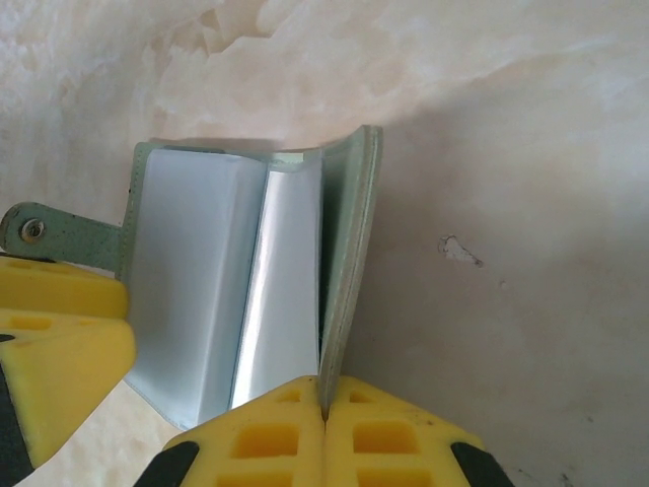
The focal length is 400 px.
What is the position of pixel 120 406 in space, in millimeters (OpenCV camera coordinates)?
(-97, 75, 187)

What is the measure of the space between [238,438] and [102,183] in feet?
0.61

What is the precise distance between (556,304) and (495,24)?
0.07 meters

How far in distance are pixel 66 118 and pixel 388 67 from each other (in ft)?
0.70

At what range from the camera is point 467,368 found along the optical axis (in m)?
0.10

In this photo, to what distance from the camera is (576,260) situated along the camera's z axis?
8.9 cm

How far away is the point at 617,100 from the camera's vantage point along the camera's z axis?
0.09 metres

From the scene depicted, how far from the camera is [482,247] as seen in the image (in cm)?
10.1

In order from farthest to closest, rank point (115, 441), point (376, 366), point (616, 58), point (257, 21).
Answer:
1. point (115, 441)
2. point (257, 21)
3. point (376, 366)
4. point (616, 58)

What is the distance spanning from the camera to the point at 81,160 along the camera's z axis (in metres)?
0.22

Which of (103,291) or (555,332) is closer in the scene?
(555,332)

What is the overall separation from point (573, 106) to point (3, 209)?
0.35 meters

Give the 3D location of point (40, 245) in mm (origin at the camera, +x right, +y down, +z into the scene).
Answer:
(-112, -1, 156)

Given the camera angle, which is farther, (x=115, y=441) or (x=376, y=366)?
(x=115, y=441)

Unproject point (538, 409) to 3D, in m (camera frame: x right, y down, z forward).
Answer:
(0.050, 0.037, 0.092)

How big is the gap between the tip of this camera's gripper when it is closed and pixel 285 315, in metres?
0.03

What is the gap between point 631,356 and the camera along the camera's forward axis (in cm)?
8.3

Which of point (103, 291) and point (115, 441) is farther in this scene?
point (115, 441)

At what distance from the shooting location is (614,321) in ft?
0.28

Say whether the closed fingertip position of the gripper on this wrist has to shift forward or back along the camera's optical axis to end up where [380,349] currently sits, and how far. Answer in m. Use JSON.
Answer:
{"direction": "forward", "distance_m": 0.021}

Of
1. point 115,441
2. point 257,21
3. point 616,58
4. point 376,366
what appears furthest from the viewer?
point 115,441

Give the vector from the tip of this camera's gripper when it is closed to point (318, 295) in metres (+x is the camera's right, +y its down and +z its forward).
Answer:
(-0.002, -0.022, 0.015)

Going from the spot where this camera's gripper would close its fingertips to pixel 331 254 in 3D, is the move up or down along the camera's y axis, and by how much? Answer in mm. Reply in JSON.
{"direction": "up", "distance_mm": 34}

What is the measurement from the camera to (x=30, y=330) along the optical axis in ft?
0.34

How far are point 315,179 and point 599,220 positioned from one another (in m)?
0.07

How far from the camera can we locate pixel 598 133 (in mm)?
88

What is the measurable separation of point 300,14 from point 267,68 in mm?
22
